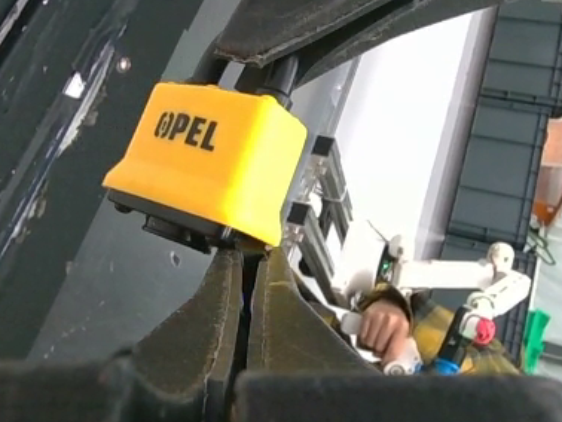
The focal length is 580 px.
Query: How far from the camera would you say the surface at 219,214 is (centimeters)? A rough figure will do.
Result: 13 cm
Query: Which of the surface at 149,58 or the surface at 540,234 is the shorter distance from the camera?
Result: the surface at 149,58
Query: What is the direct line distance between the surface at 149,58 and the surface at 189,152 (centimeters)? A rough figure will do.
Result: 30 cm
